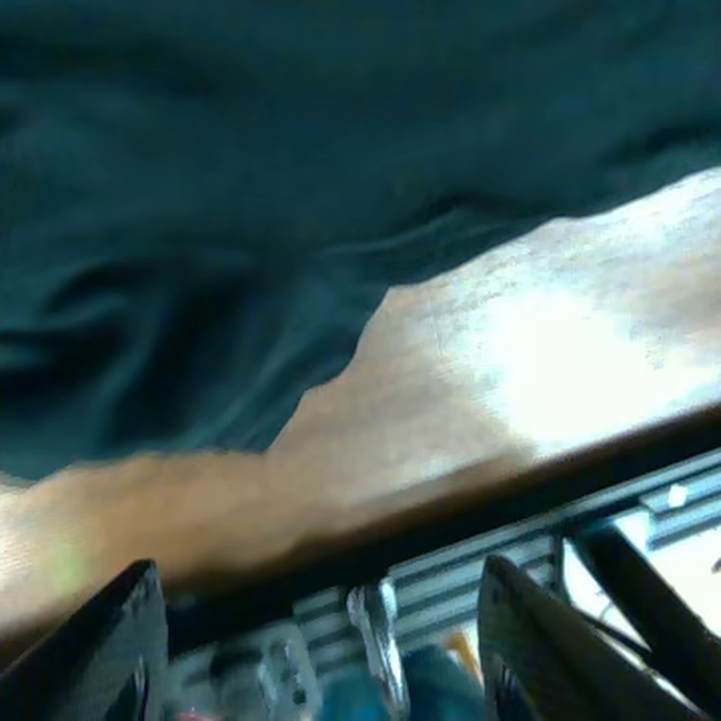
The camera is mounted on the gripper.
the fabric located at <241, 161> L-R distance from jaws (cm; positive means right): -2.5
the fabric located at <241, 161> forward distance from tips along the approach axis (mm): 133
